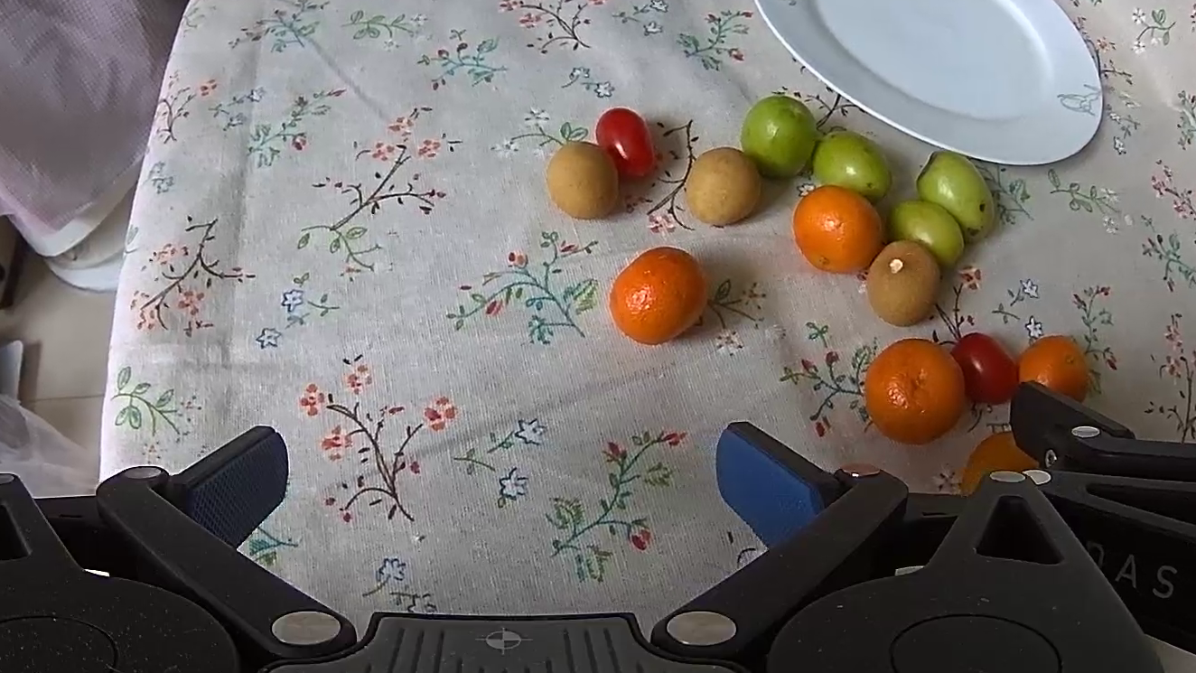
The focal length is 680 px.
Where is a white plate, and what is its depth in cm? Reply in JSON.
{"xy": [902, 14], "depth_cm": 29.0}
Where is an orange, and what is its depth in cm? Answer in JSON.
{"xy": [657, 294], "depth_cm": 20.1}
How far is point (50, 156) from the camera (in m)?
0.490
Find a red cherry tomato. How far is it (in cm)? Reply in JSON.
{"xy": [621, 132], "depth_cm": 25.2}
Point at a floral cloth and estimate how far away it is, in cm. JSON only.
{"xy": [356, 266], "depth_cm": 25.2}
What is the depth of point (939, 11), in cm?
29.0
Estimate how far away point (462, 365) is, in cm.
22.5
